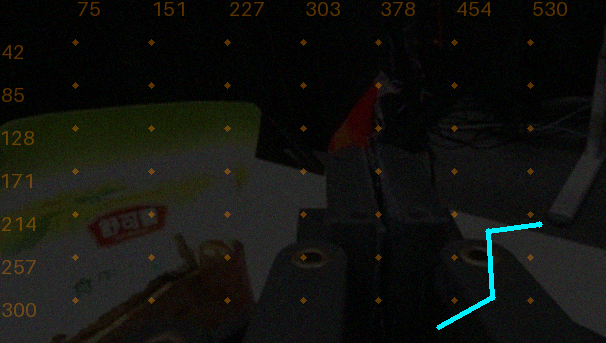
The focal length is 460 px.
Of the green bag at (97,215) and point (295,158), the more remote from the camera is point (295,158).
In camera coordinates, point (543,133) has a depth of 1.70m.
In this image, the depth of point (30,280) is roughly 0.23m.
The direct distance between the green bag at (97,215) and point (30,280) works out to 0.04m.
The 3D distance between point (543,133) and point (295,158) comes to 0.97m.
